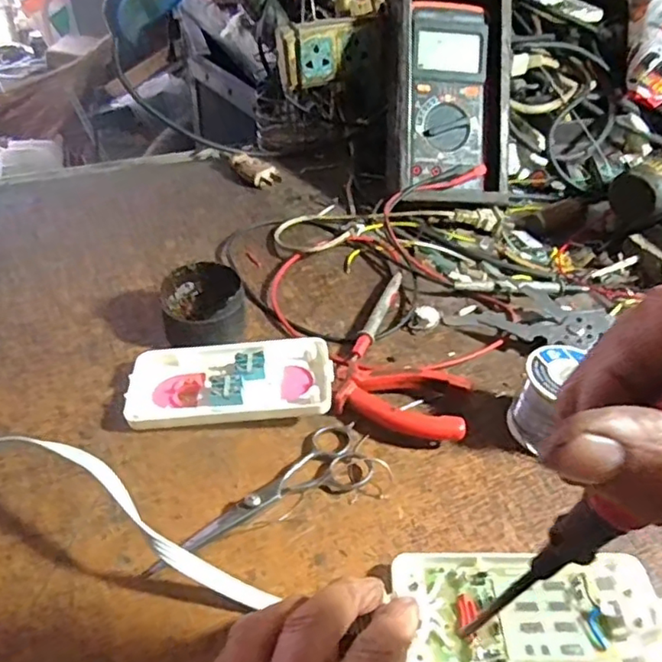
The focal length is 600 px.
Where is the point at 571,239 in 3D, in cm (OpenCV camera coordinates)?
(22.7, -8.6, 56.8)

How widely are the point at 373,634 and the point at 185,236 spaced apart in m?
0.385

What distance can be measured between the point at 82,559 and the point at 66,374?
13.7 centimetres

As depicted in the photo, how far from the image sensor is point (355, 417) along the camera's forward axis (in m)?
0.382

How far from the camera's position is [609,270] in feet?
1.675

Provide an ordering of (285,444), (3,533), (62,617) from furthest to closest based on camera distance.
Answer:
(285,444), (3,533), (62,617)

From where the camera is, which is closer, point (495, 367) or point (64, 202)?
point (495, 367)

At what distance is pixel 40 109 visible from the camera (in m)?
1.839

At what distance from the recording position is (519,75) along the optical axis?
2.161 feet

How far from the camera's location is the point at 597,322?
434 mm

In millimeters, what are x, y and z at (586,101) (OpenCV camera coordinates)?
(276, -248, 648)

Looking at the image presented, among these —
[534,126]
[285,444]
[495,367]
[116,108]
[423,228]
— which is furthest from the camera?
[116,108]

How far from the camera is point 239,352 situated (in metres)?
0.394

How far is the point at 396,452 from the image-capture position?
365 mm

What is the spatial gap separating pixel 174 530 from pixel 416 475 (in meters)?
0.139

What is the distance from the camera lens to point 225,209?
572 millimetres

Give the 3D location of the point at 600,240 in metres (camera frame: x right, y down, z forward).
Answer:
(0.255, -0.086, 0.568)

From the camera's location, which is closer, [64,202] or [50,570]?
[50,570]

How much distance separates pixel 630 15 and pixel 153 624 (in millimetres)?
752

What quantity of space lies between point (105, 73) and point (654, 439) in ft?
6.730

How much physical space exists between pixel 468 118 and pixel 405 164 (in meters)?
0.079

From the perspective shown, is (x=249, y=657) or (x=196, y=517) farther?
(x=196, y=517)

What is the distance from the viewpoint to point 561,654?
0.892 ft
